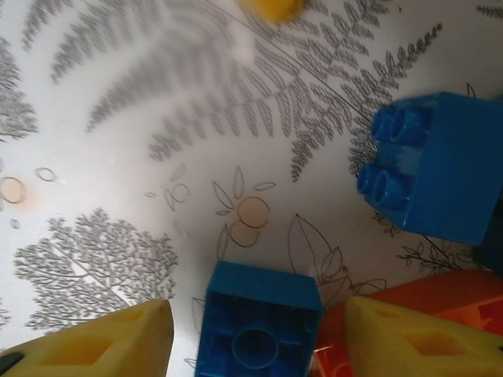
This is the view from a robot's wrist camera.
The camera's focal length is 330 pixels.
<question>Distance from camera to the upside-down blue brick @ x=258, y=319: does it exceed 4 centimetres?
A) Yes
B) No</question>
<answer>A)</answer>
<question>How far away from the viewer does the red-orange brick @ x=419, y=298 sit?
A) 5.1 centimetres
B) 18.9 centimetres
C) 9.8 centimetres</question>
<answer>C)</answer>
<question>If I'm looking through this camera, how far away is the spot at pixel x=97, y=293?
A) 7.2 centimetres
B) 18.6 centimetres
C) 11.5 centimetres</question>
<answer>C)</answer>
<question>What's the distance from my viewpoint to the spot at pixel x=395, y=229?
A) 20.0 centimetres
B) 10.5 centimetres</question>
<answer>B)</answer>
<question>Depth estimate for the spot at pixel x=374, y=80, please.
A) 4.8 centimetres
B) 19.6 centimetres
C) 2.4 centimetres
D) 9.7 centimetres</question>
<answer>D)</answer>
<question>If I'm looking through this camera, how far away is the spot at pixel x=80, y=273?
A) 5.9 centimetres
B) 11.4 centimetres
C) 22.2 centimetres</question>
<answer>B)</answer>
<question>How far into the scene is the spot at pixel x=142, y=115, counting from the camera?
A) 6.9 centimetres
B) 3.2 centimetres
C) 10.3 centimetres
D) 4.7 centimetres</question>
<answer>C)</answer>
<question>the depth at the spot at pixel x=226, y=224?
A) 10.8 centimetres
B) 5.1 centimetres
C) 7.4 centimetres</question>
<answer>A)</answer>
